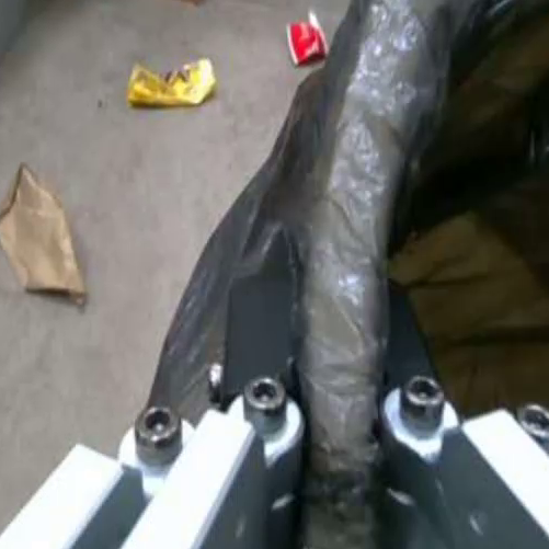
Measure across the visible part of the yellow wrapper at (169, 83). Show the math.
Real span ≈ 17.8 cm
Opposite edges: (129, 85), (215, 81)
Apparent span = √((215 − 129)² + (85 − 81)²) = 86 px
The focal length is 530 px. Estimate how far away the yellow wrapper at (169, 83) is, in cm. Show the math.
Depth = focal length × real span ÷ apparent span = 530 × 17.8 ÷ 86 = 109.7 cm
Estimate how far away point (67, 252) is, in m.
0.697
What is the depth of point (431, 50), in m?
0.113
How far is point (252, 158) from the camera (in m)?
0.997
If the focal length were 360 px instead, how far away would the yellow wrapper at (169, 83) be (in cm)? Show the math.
Depth = focal length × real span ÷ apparent span = 360 × 17.8 ÷ 86 = 74.5 cm
